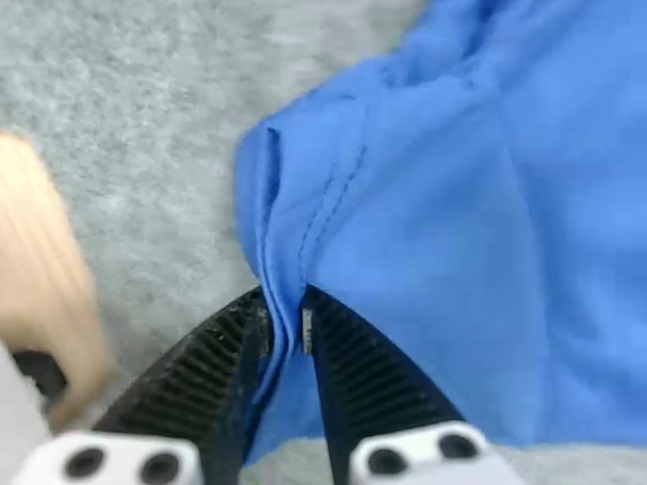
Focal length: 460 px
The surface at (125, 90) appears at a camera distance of 105 mm.
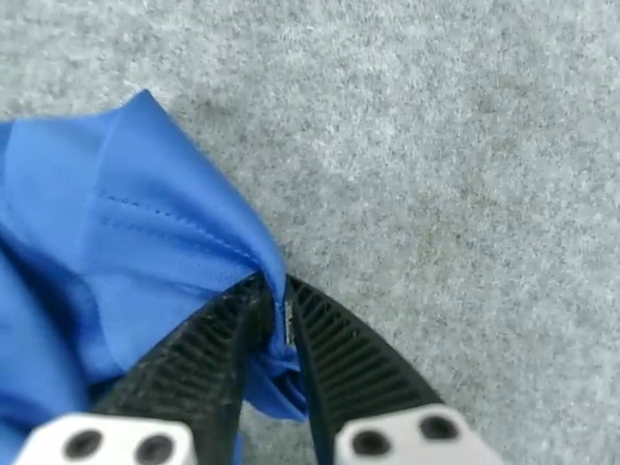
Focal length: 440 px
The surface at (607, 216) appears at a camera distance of 194 mm.
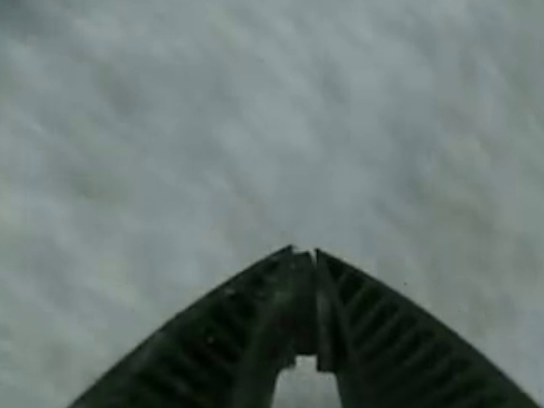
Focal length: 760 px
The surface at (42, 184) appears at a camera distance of 216 mm.
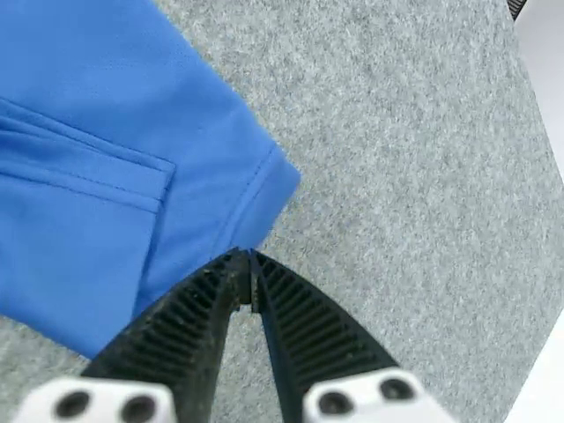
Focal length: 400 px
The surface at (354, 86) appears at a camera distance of 259 mm.
